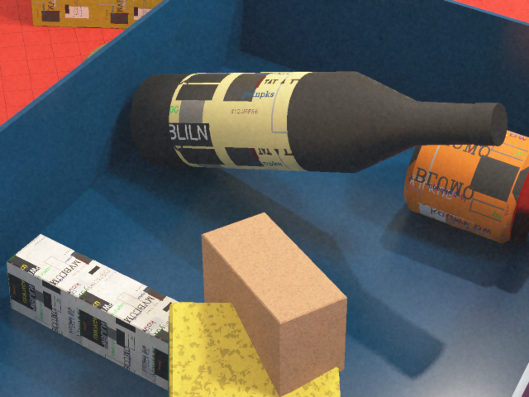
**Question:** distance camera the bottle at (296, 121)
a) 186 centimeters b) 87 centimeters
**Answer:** b

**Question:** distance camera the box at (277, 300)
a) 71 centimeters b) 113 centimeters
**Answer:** a

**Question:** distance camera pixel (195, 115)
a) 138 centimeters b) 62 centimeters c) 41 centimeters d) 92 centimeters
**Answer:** d

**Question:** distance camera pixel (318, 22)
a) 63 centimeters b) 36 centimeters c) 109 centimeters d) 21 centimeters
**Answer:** c

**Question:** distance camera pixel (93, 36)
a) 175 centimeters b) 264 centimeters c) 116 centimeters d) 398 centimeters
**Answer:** c

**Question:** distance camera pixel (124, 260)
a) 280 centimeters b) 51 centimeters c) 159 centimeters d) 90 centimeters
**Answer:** d

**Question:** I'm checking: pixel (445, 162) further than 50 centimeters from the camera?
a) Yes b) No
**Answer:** a

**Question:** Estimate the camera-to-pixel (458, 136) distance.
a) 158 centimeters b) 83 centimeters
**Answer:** b

